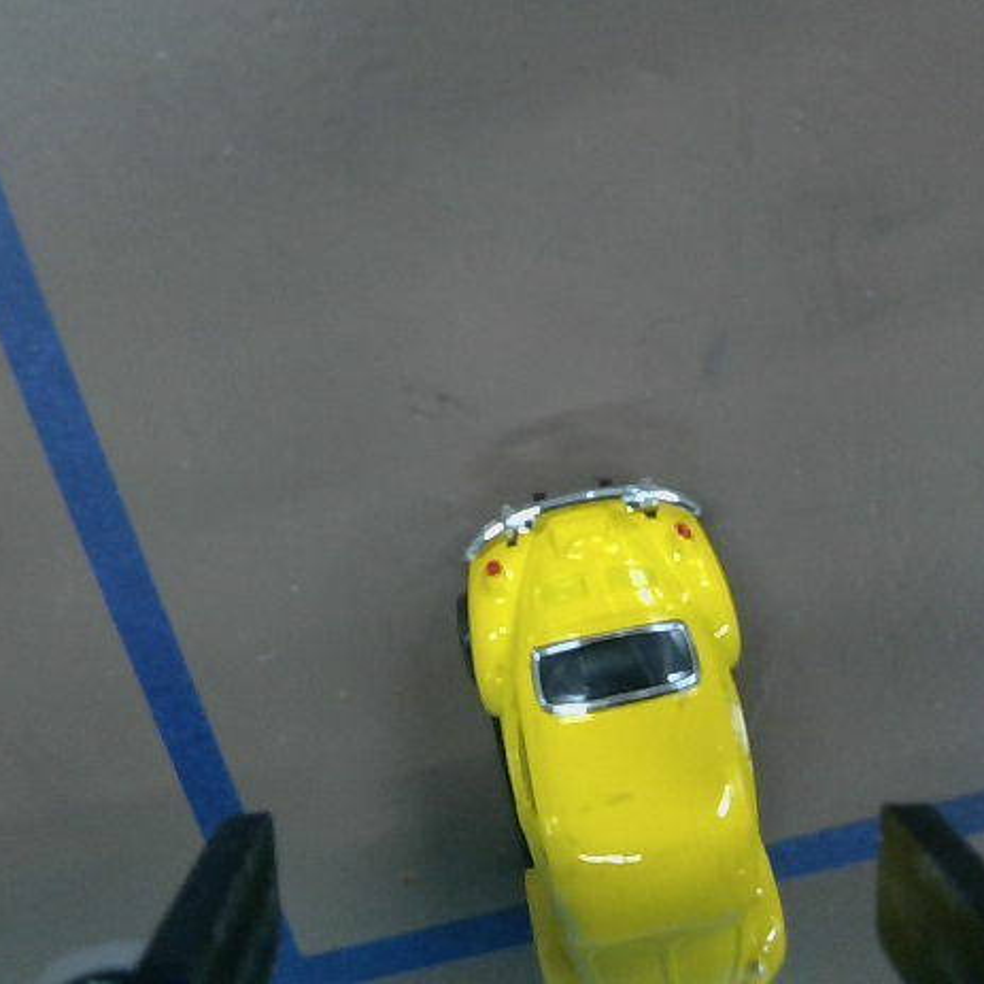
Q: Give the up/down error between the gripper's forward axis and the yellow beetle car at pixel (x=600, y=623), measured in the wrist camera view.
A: Up 0.035 m
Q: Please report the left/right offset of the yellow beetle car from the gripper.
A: Right 0.004 m
